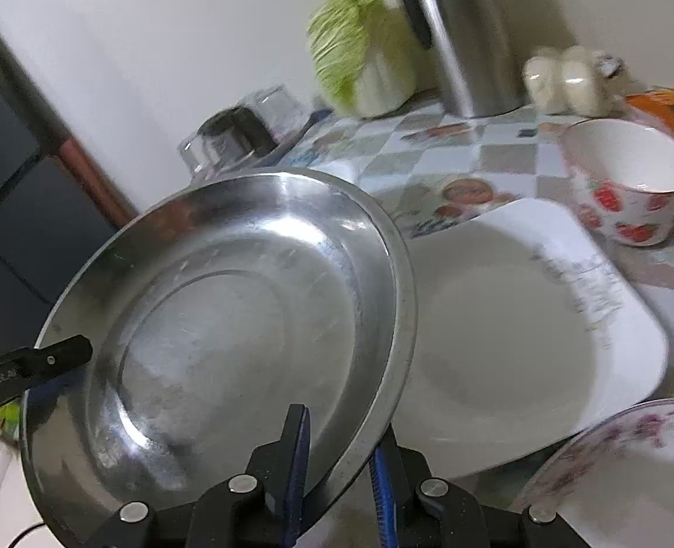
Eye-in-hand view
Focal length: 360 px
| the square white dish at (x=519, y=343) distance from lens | 0.190 meters |
